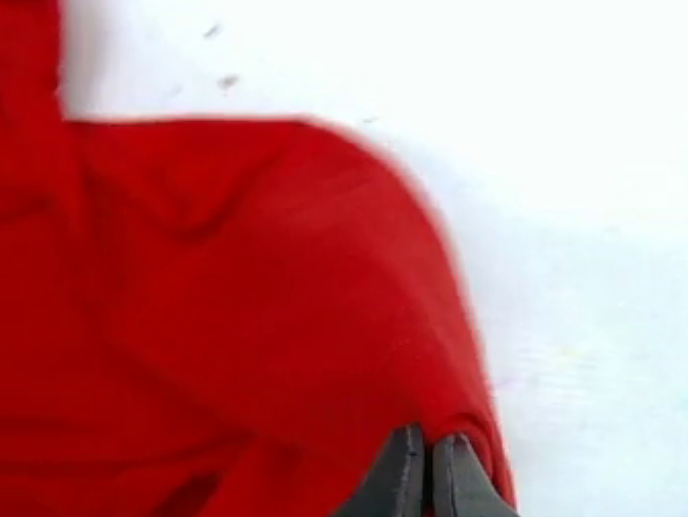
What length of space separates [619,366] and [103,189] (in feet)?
0.86

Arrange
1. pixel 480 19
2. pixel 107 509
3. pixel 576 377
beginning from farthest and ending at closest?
pixel 480 19, pixel 576 377, pixel 107 509

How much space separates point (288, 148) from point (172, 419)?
0.443ft

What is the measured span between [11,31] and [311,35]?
13.9 cm

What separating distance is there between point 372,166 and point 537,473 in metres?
0.17

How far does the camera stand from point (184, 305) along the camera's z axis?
366mm

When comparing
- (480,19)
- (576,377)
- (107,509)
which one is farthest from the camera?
(480,19)

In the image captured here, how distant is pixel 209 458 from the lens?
1.176 feet

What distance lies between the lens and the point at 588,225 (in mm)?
409

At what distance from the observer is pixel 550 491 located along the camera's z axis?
1.230 ft

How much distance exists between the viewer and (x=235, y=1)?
0.42 meters

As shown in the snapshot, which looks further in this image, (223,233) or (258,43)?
(258,43)

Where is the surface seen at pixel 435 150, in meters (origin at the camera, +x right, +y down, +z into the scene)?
(0.047, -0.054, 0.412)

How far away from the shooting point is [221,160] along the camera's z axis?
38.6cm

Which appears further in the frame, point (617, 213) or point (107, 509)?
point (617, 213)

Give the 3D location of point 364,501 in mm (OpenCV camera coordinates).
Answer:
(3, 32, 103)

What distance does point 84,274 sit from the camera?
0.38 metres

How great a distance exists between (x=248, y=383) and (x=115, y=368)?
6.2 centimetres

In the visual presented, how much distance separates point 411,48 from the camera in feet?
1.39

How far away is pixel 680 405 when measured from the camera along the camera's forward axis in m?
0.39

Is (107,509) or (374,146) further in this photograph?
(374,146)

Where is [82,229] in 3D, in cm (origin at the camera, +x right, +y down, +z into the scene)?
(-11.5, -1.2, 37.6)

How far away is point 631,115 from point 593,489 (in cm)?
19.8
